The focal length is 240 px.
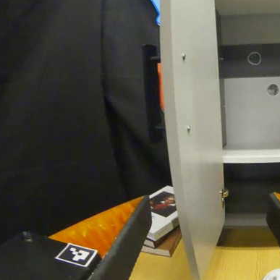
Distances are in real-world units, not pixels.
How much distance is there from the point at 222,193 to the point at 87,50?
2.626 feet

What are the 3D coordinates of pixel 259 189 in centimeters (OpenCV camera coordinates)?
(33.4, 17.7, 59.9)

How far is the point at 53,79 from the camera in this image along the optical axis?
0.796 m

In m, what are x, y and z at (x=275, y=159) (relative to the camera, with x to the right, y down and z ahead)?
(0.270, 0.055, 0.415)

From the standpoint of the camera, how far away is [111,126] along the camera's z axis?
1052 mm

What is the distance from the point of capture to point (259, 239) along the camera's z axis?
1.785 feet

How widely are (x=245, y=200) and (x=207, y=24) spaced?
509mm

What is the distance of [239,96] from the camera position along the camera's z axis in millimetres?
586

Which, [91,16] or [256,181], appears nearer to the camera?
[256,181]

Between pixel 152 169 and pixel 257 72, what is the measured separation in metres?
0.667

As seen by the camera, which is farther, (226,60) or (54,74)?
(54,74)

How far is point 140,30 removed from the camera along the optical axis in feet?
2.917

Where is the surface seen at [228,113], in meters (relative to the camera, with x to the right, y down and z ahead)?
(0.248, -0.083, 0.614)

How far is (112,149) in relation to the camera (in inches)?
40.59

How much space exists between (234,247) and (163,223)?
0.211 metres

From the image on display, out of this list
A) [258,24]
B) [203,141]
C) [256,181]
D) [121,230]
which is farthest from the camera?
[256,181]

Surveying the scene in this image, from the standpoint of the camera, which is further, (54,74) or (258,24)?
(54,74)

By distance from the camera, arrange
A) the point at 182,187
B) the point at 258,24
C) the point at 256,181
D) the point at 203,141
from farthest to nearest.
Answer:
the point at 256,181 → the point at 258,24 → the point at 203,141 → the point at 182,187

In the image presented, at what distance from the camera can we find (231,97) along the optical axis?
1.959 ft

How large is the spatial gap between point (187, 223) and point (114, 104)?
2.669 ft

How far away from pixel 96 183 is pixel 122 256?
90.2 cm

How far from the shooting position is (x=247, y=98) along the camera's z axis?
22.78 inches

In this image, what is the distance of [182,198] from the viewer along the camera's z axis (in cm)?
26.5
